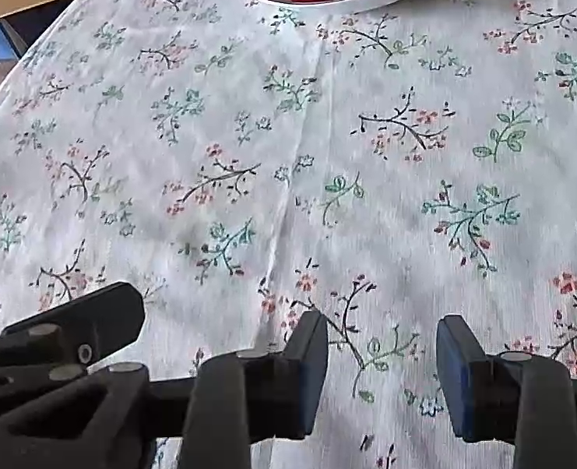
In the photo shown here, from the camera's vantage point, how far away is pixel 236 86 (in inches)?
15.27

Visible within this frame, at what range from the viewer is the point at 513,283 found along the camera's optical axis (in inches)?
9.33

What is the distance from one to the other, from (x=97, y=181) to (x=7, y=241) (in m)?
0.080

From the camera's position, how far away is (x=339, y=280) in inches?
10.75

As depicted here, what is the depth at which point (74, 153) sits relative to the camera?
40.3 cm

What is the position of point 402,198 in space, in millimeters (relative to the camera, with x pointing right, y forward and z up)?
(57, 287, 18)

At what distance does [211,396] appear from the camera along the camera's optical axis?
85 mm

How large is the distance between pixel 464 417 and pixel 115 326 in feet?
0.352

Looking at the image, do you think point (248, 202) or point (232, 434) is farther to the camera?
point (248, 202)

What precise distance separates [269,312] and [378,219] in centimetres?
7.1

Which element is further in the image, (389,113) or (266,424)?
(389,113)

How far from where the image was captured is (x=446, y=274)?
0.830ft

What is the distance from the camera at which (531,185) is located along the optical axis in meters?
0.261

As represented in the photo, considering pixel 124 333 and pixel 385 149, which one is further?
pixel 385 149

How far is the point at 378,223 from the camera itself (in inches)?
11.17

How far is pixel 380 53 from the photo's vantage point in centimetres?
35.7

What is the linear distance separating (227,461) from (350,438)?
0.562ft

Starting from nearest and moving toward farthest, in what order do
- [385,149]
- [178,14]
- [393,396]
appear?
[393,396]
[385,149]
[178,14]

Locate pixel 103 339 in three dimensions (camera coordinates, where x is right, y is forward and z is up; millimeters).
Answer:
(-54, 160, -30)

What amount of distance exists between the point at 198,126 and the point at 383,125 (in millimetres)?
127

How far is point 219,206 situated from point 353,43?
0.479 ft

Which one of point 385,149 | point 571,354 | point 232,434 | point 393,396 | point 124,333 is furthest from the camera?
point 385,149

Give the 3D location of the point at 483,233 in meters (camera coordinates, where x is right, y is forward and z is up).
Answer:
(0.089, 0.256, 0.000)
